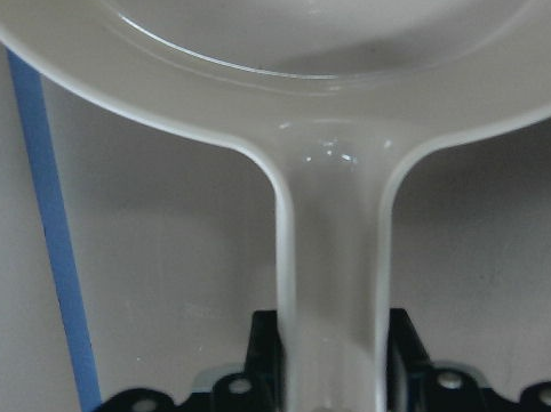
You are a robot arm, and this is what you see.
estimated 3D distance, the point at (5, 180) to the point at (125, 297):
6.5 cm
depth to the point at (375, 180):
14.0 cm
shallower of the point at (368, 26) and the point at (125, 297):
the point at (368, 26)
the point at (357, 324) distance to camera:
14.4 cm
the point at (368, 26) to the point at (165, 156) straight line:
8.8 cm
real distance the point at (375, 180) to the point at (175, 330):
12.9 cm
viewer distance to the point at (165, 156):
20.5 cm
